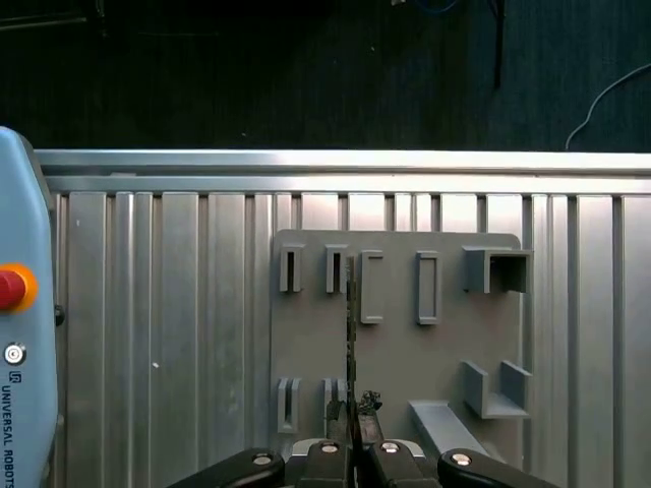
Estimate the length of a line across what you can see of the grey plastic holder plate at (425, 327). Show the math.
True size: about 20.4 cm
Edges: (271, 344), (517, 349)
Size in pixels = sqrt((517 - 271)^2 + (349 - 344)^2) = 246 px
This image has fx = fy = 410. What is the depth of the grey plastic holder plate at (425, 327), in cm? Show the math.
Depth = focal length * true size / size in pixels = 410 * 20.4 / 246 = 34.0 cm
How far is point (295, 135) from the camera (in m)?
1.103
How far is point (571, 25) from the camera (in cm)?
114.9
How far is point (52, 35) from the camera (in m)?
1.086
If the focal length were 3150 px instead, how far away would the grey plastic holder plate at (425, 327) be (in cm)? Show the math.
Depth = focal length * true size / size in pixels = 3150 * 20.4 / 246 = 261.2 cm
